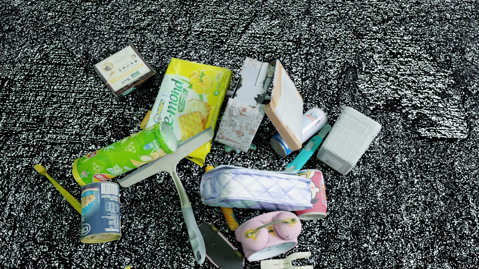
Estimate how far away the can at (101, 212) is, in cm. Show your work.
Edges: (100, 181), (100, 242)
True size across the view: about 12.5 cm
Apparent size = 242 - 181 = 61 px
Focal length: about 340 px
Depth = focal length * true size / apparent size = 340 * 12.5 / 61 = 69.7 cm
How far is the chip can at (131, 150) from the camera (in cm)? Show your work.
Edges: (74, 178), (173, 133)
True size across the view: about 23.1 cm
Apparent size = sqrt((173 - 74)^2 + (178 - 133)^2) = 109 px
Depth = focal length * true size / apparent size = 340 * 23.1 / 109 = 72.1 cm
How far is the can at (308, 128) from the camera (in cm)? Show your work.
Edges: (274, 151), (324, 112)
True size across the view: about 14.5 cm
Apparent size = sqrt((324 - 274)^2 + (151 - 112)^2) = 63 px
Depth = focal length * true size / apparent size = 340 * 14.5 / 63 = 78.3 cm
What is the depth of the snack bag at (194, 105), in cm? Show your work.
Edges: (223, 67), (188, 159)
True size across the view: about 23.0 cm
Apparent size = sqrt((223 - 188)^2 + (159 - 67)^2) = 98 px
Depth = focal length * true size / apparent size = 340 * 23.0 / 98 = 79.8 cm
